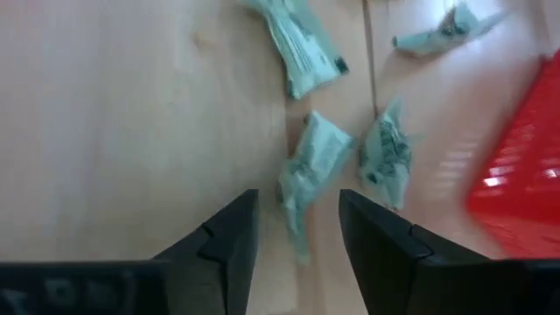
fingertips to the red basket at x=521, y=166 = 9.5 cm to the right, then 0.8 cm up, then 1.8 cm forward
